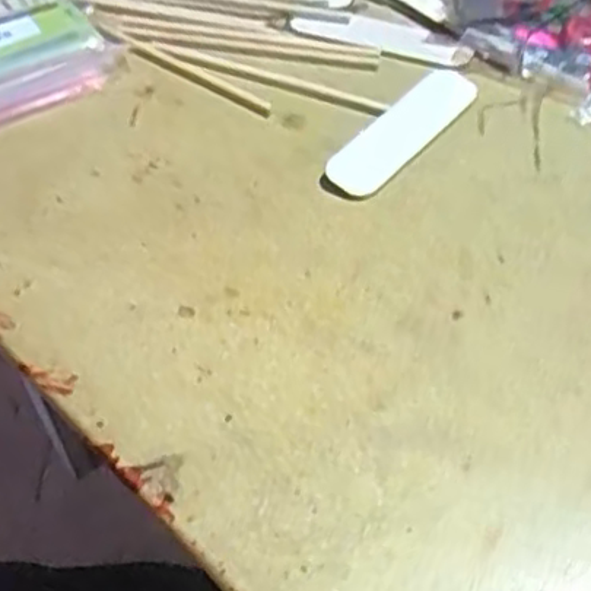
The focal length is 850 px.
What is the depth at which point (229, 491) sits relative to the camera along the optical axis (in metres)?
0.304

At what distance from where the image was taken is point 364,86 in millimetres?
472

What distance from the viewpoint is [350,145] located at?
1.407 feet

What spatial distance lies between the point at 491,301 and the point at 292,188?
11.1 cm

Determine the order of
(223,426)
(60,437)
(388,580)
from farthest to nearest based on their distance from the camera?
(60,437) → (223,426) → (388,580)

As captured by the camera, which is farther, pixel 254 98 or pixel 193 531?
pixel 254 98

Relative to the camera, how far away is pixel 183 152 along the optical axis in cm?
43.6

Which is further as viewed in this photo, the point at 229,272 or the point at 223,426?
the point at 229,272

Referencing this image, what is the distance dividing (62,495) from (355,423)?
33.49 inches

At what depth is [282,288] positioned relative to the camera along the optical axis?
0.370 meters

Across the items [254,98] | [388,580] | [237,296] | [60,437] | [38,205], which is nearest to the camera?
[388,580]

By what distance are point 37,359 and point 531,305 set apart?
0.675 feet

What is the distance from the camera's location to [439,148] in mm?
434

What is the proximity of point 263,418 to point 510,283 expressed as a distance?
12.5 centimetres

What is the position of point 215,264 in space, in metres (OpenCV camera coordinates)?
(-0.036, -0.012, 0.382)

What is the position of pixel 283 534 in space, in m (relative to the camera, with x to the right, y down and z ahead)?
(-0.004, 0.085, 0.292)

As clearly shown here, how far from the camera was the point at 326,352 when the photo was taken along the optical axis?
348 millimetres

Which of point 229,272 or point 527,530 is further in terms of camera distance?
point 229,272

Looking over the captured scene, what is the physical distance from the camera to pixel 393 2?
52.0 centimetres

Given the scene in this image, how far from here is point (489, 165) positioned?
1.385ft

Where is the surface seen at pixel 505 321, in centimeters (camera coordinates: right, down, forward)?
(8.7, 1.2, 35.6)

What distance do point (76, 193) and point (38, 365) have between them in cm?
10.5

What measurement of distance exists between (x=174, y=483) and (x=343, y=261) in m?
0.131
